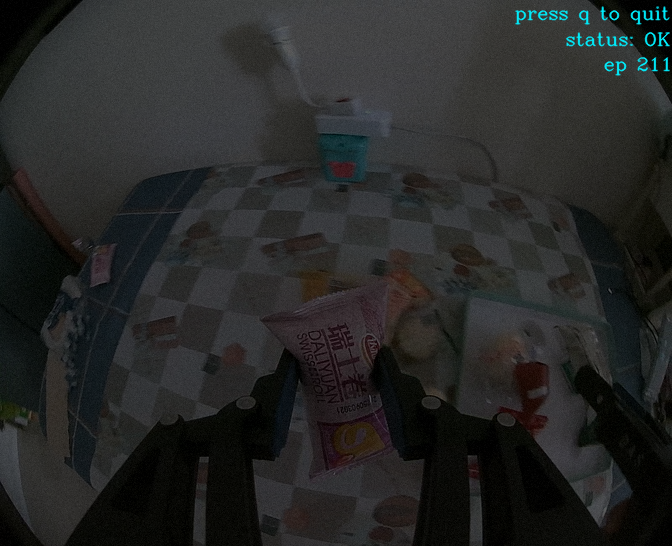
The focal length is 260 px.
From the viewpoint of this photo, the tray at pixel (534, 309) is 0.267 metres away.
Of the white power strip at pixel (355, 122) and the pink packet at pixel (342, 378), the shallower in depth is the pink packet.
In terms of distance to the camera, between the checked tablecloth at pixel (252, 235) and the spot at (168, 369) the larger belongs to the checked tablecloth at pixel (252, 235).
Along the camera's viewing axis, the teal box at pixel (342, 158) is 0.378 metres out.
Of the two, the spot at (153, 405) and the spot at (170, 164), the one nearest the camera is the spot at (153, 405).
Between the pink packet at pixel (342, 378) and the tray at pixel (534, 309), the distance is 0.307 metres.
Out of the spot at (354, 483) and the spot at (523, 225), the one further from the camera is the spot at (523, 225).
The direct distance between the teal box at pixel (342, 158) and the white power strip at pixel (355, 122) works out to 0.065 metres.
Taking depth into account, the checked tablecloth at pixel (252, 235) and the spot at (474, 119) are 0.432 metres apart.
